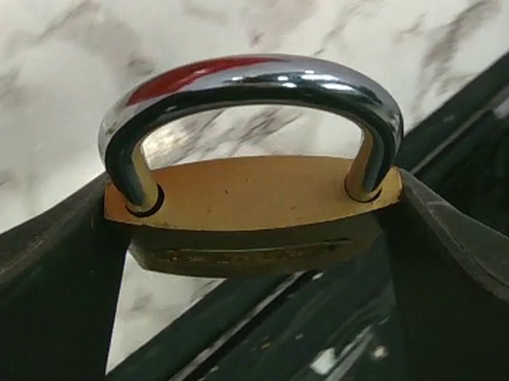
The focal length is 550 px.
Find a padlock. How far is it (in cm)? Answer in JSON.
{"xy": [262, 215], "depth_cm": 11.9}
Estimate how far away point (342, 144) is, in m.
0.347
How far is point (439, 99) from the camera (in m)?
0.400
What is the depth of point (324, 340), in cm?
34.2
